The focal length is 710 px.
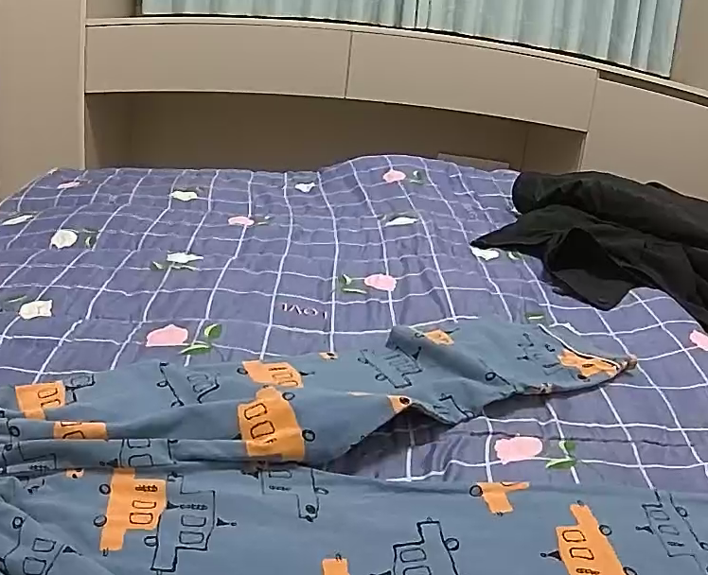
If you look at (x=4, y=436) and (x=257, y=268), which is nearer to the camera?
(x=4, y=436)

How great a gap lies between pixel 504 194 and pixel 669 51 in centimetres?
144.2

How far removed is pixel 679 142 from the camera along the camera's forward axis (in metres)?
1.92

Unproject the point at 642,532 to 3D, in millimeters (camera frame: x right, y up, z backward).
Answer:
(205, -163, -445)

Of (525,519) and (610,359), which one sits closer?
(525,519)

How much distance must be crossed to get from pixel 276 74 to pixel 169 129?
391 mm

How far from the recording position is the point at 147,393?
0.57 m

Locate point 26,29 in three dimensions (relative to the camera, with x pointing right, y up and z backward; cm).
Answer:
(-86.1, 74.4, -169.3)

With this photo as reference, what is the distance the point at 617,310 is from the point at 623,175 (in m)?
1.24

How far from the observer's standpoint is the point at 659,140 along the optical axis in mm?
1921

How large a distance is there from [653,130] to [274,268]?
4.835 feet

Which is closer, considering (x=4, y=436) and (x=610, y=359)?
(x=4, y=436)

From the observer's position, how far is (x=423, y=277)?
34.56 inches

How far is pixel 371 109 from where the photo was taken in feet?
6.43

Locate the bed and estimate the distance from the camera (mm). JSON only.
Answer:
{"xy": [178, 248], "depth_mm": 954}

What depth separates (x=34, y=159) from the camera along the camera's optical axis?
6.009ft

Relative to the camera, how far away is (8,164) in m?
1.83

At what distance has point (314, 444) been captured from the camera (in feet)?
1.64
